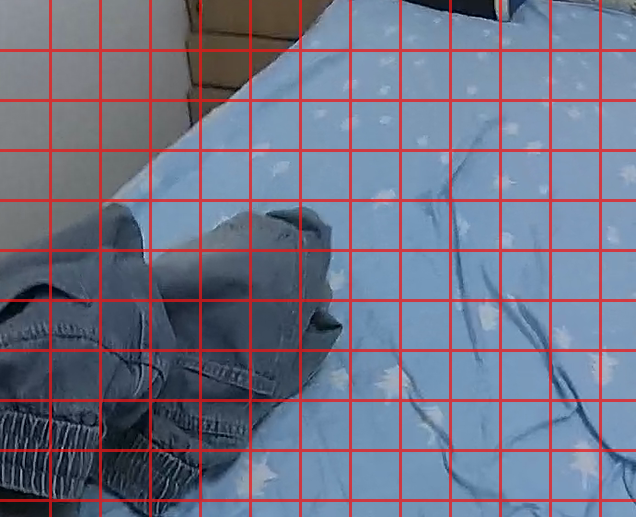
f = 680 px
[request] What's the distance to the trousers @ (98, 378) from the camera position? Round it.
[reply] Maybe 0.39 meters.
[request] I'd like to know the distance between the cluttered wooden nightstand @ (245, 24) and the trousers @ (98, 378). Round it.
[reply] It comes to 1.26 meters.
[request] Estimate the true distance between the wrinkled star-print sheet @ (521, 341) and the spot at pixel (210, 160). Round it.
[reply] roughly 0.43 meters
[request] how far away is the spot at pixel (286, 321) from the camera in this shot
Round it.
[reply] 0.51 meters or so.
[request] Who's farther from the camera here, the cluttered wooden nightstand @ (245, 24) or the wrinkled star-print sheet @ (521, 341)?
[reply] The cluttered wooden nightstand is the farther one.
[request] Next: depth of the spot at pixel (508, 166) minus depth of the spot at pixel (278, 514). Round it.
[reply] By about 0.39 meters.
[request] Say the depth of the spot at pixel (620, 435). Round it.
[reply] 0.51 meters from the camera.
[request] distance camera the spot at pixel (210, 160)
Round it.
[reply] About 0.83 meters.
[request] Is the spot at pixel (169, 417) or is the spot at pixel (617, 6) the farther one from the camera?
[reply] I'd go with the spot at pixel (617, 6).
